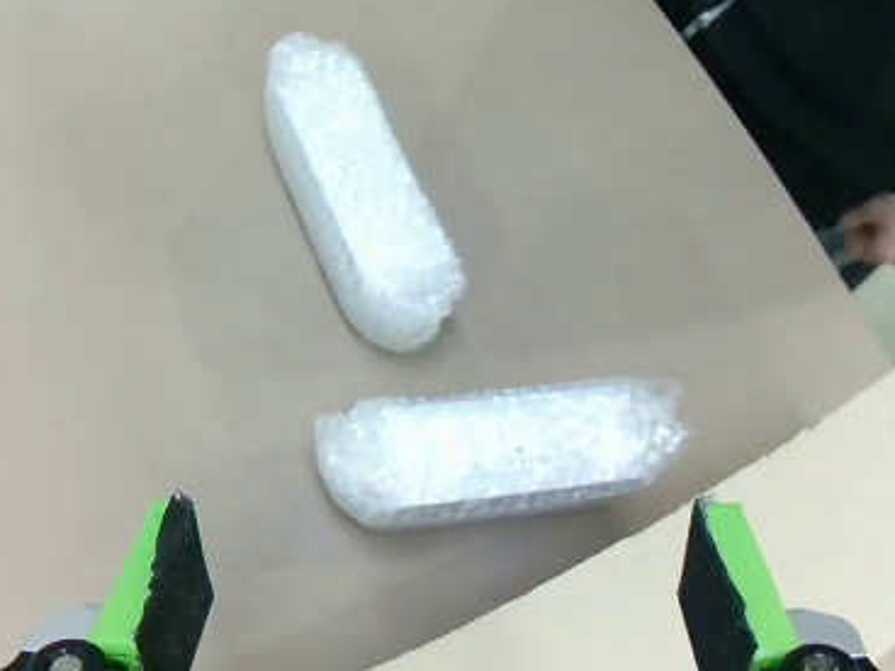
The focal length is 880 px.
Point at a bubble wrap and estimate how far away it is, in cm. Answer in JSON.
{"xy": [387, 258], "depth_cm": 42.9}
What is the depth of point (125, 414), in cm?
45.8
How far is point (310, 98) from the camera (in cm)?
45.8
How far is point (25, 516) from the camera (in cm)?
42.9
